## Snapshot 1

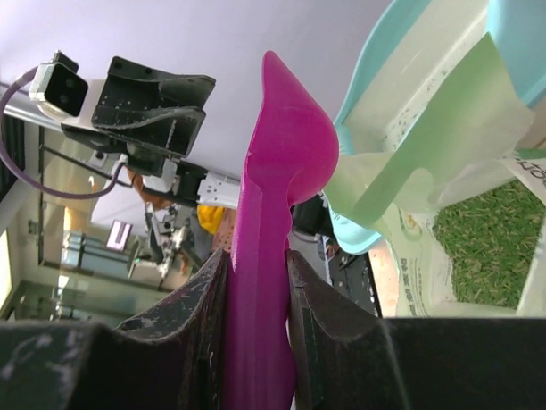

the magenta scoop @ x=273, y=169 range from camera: 153 mm
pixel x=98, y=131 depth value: 370 mm
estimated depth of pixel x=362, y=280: 672 mm
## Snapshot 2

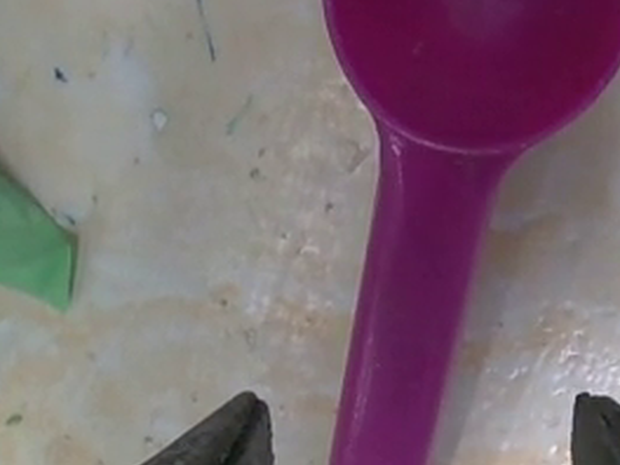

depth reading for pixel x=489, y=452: 222 mm
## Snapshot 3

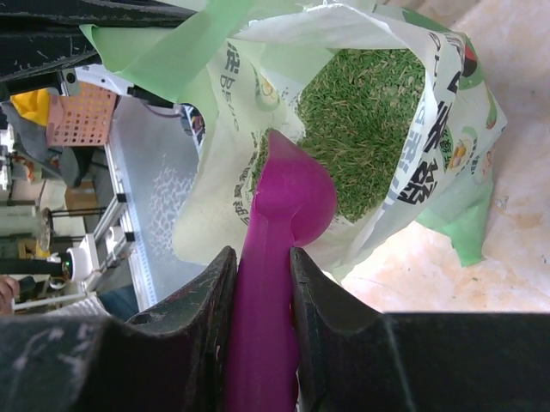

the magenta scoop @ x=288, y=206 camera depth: 173 mm
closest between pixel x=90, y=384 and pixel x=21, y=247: Pixel x=90, y=384
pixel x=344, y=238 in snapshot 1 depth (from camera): 578 mm
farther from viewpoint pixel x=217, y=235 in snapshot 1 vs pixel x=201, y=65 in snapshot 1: Pixel x=217, y=235 in snapshot 1
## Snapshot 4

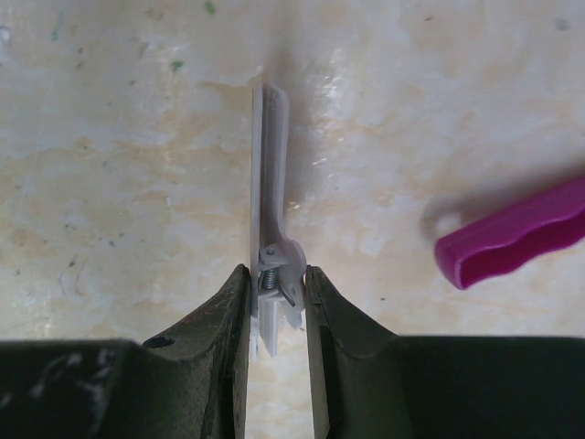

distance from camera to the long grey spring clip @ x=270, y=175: 141 mm
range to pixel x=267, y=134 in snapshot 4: 138 mm
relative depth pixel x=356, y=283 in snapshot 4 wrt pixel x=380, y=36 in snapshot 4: 65 mm
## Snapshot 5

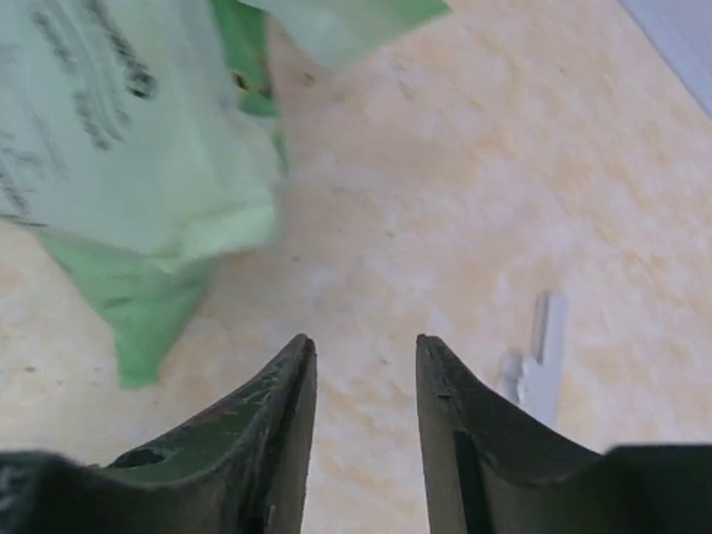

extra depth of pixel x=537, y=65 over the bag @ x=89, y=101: 288 mm
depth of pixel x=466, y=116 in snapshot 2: 170 mm
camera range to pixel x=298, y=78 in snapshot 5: 402 mm
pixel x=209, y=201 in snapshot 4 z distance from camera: 170 mm
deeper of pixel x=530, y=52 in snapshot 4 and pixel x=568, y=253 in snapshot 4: Pixel x=568, y=253 in snapshot 4
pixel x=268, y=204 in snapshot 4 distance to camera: 144 mm
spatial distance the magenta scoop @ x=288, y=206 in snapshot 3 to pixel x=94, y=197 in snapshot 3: 3877 mm
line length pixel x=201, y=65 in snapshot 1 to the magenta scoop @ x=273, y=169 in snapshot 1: 766 mm
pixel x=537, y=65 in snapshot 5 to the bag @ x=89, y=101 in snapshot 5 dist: 387 mm
